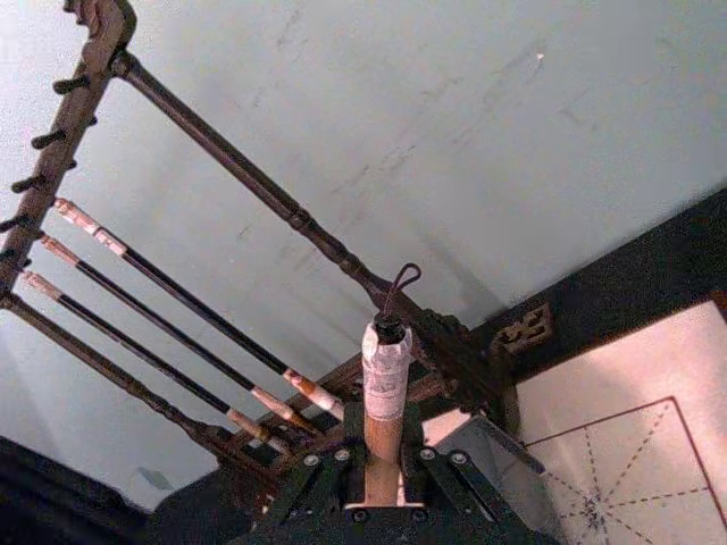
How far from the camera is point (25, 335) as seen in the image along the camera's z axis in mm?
616

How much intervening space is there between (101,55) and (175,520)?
0.748m

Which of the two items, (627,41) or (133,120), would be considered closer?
(627,41)

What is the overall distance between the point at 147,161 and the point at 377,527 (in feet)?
1.275

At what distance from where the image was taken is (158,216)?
43.7 centimetres

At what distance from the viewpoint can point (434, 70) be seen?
30.7 centimetres

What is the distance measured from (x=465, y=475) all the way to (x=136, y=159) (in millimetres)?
389

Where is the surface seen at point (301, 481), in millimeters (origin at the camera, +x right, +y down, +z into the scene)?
(-18, 63, 134)

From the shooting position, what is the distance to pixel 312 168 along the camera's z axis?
14.63 inches

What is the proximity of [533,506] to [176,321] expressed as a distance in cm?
43.7

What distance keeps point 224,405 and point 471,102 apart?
0.305m

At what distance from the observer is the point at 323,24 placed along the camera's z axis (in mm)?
303

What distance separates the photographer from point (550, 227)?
0.361m

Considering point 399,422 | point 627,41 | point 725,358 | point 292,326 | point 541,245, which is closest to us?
point 399,422

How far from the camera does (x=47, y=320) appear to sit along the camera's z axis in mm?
374

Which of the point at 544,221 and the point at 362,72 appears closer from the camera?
the point at 362,72

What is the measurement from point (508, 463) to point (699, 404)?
0.101 m

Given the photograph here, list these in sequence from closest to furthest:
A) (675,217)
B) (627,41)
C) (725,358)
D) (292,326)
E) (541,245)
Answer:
(725,358) → (627,41) → (675,217) → (541,245) → (292,326)

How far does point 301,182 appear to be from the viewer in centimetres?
38.2

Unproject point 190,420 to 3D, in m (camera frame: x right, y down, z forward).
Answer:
(-0.159, 0.137, 0.413)

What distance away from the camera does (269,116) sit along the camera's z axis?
351 mm

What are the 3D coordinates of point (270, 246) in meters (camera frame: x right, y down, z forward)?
(-0.087, -0.025, 0.433)
